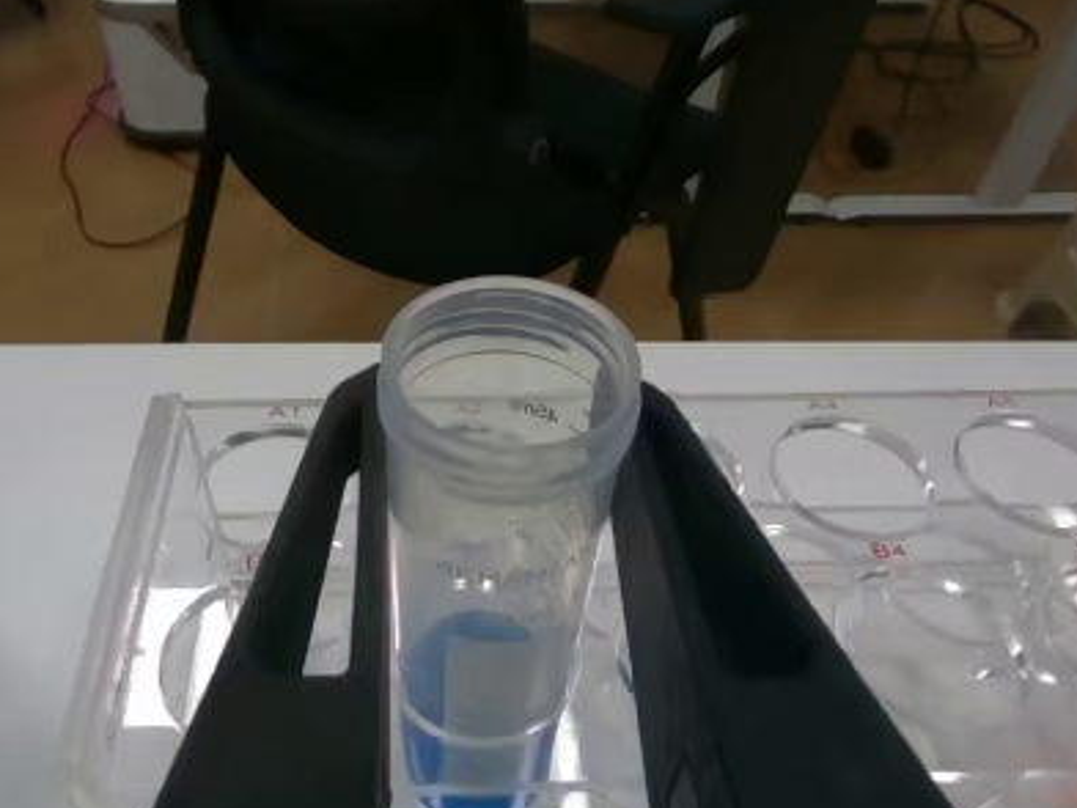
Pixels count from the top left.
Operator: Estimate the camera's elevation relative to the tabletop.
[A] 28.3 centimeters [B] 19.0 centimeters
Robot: [B] 19.0 centimeters
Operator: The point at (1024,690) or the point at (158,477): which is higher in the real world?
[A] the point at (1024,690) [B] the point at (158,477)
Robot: [B] the point at (158,477)
